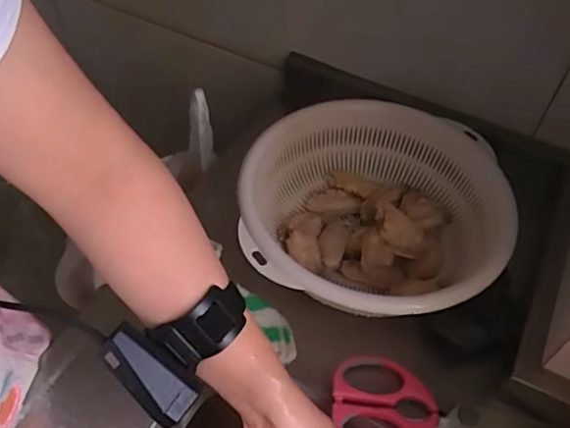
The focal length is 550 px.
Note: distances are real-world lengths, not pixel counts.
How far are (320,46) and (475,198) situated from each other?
0.37 meters

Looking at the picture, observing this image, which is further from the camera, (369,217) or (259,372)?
(369,217)

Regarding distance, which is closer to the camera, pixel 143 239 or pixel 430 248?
pixel 143 239

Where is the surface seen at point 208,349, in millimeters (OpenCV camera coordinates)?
(-52, 92, 368)

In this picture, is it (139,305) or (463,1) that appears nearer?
(139,305)

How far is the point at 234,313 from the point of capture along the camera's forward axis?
37.7 centimetres

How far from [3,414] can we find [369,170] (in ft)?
1.51

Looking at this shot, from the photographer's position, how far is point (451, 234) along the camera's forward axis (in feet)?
2.03

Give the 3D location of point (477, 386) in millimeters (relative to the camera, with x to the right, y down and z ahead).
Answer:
(181, 162, 516)

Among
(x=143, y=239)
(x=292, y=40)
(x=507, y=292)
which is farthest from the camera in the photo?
(x=292, y=40)

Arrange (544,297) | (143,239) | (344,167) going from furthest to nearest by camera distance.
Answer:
(344,167) → (544,297) → (143,239)

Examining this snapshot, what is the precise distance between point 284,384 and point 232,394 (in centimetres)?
3.8

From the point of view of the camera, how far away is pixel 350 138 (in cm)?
66.0

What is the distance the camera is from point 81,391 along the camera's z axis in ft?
1.62

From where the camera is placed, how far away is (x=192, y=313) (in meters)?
0.36

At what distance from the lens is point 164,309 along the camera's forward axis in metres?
0.36

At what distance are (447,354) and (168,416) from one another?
0.964 ft

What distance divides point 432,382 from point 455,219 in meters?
0.18

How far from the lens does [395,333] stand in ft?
1.75

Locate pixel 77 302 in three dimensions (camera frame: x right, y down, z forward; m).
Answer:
(-0.236, 0.101, 0.622)

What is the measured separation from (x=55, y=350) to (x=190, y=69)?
53.9 centimetres

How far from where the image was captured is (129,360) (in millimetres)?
346

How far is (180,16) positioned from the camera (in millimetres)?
853
